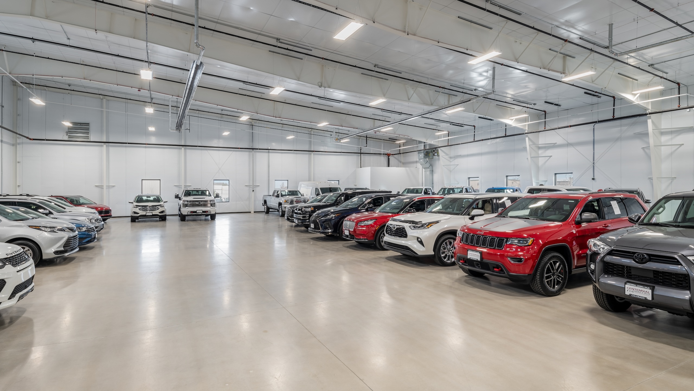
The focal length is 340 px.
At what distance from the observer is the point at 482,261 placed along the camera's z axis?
17.9ft

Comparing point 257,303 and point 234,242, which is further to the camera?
point 234,242

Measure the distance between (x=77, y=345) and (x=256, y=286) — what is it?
265cm

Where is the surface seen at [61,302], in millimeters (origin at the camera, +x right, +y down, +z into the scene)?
(-4205, 1573, 5074)

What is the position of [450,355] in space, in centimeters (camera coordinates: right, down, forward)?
(101, 156, 338)

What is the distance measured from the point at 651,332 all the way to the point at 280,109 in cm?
1782

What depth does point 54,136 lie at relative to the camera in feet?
65.6

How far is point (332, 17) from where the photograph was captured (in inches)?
368

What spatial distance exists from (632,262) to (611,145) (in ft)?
53.4

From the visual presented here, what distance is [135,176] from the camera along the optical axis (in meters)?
21.8

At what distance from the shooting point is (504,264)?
5.20 metres

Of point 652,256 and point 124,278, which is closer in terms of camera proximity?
point 652,256

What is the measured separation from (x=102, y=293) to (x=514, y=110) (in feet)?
67.3

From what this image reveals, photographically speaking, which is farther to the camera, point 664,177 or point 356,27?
point 664,177

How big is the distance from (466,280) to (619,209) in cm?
302

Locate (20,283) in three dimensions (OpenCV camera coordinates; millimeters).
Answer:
(-3993, 1072, 4215)

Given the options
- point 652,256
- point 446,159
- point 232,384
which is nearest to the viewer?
point 232,384

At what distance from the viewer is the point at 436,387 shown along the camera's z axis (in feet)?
9.26

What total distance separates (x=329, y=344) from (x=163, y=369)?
61.8 inches

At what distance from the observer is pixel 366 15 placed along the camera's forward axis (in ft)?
26.1

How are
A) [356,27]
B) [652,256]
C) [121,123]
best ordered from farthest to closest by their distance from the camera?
[121,123] > [356,27] > [652,256]

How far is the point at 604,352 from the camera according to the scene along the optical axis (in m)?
3.45

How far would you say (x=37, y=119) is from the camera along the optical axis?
1962 cm
